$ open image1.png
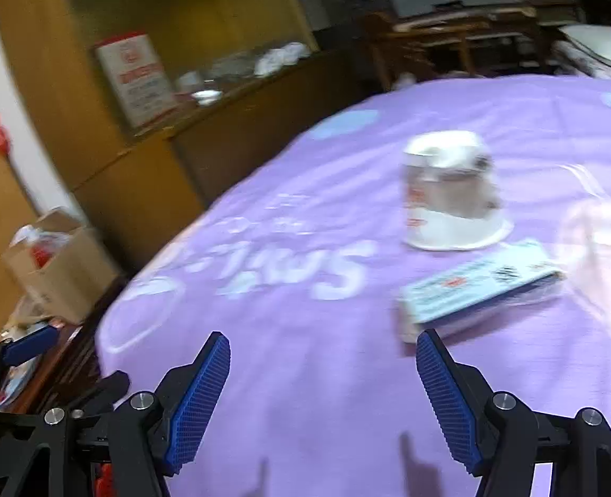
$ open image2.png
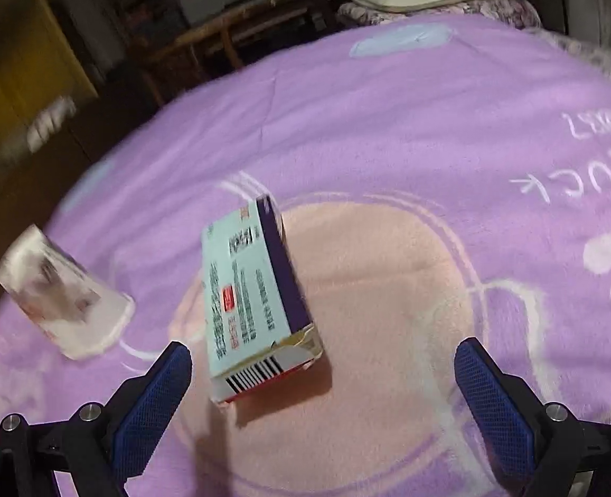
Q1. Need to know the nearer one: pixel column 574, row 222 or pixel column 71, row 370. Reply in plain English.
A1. For pixel column 574, row 222 versus pixel column 71, row 370, closer to the camera is pixel column 574, row 222.

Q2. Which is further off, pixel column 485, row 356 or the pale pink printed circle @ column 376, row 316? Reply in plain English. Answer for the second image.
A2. Out of pixel column 485, row 356 and the pale pink printed circle @ column 376, row 316, the one further from the camera is the pale pink printed circle @ column 376, row 316.

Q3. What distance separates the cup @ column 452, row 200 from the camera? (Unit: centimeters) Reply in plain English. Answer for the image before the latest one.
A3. Seen from the camera, the cup @ column 452, row 200 lies at a depth of 22.4 centimeters.

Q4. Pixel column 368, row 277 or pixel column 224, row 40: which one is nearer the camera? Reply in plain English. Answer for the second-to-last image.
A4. Of pixel column 368, row 277 and pixel column 224, row 40, the lower depth value goes to pixel column 368, row 277.

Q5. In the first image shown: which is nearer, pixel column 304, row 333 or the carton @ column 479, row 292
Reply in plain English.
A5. Of the carton @ column 479, row 292 and pixel column 304, row 333, the one nearer the lens is the carton @ column 479, row 292.

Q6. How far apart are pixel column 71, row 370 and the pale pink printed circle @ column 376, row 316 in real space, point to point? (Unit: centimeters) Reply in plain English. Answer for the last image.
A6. Straight-line distance, pixel column 71, row 370 to the pale pink printed circle @ column 376, row 316: 22.2 centimeters.

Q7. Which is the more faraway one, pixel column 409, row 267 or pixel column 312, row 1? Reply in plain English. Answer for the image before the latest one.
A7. For pixel column 409, row 267 versus pixel column 312, row 1, the deeper object is pixel column 312, row 1.

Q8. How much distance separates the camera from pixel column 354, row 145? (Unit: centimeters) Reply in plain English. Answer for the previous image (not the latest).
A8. The range from the camera to pixel column 354, row 145 is 50.8 centimeters.

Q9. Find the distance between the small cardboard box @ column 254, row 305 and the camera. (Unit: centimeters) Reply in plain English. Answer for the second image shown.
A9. Looking through the camera, the small cardboard box @ column 254, row 305 is about 12.4 centimeters away.

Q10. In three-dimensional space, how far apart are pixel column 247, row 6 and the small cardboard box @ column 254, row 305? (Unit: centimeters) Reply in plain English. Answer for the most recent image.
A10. Between pixel column 247, row 6 and the small cardboard box @ column 254, row 305, the distance is 179.7 centimeters.

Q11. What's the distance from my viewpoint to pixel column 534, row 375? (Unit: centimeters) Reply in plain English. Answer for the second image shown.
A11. The depth of pixel column 534, row 375 is 8.3 centimeters.

